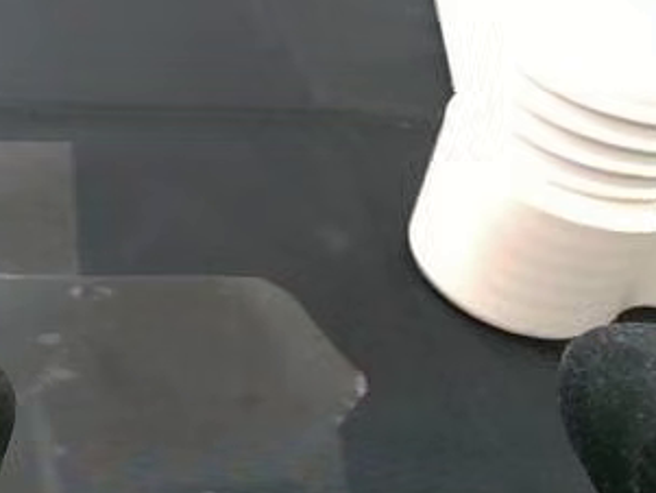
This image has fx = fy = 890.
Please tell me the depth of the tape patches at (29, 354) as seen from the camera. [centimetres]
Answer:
18.6 centimetres
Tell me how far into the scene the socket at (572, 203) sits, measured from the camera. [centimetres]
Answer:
19.5 centimetres
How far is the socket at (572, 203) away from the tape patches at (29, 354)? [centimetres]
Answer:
12.1 centimetres
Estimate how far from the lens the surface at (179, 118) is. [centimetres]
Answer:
26.6 centimetres
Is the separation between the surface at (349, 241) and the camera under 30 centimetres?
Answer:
yes
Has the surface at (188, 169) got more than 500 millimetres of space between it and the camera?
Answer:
no
